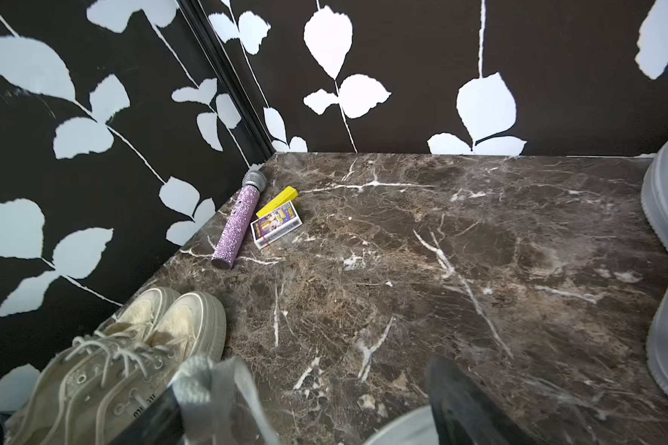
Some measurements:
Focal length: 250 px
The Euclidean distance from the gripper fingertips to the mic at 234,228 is 0.405 metres.
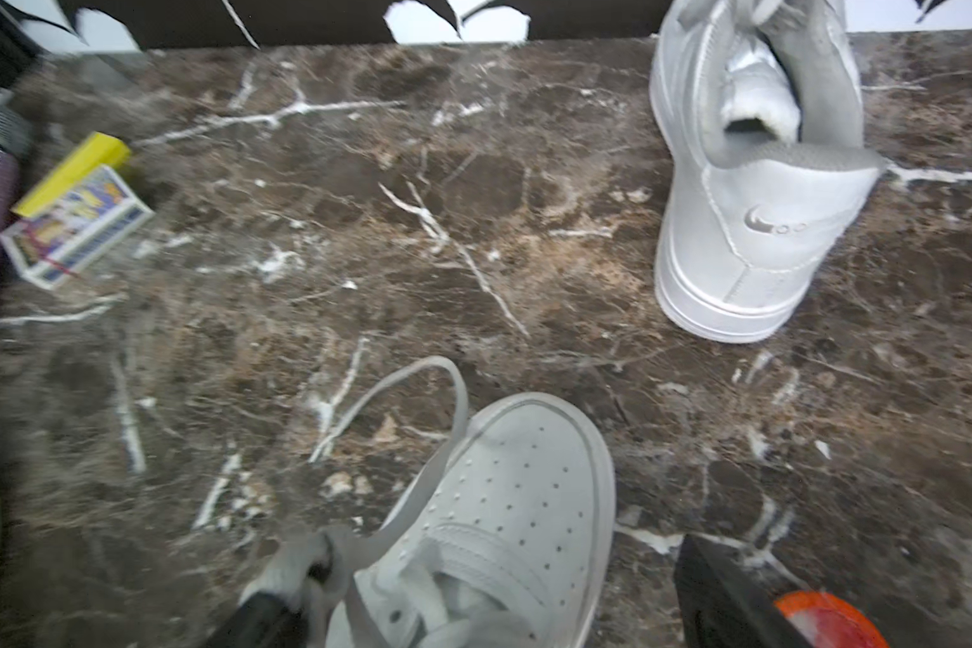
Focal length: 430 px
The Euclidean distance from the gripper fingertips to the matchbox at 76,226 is 0.415 metres.
